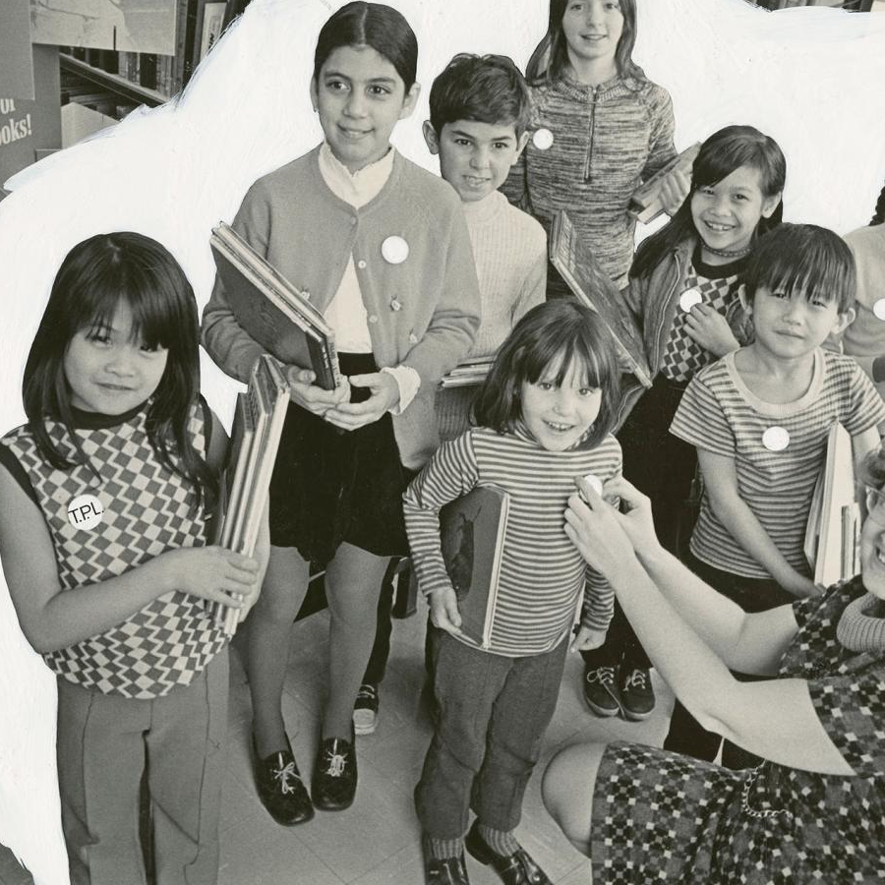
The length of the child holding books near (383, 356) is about 110cm.
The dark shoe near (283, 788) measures 7cm across.
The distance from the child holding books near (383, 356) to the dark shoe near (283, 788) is 78cm.
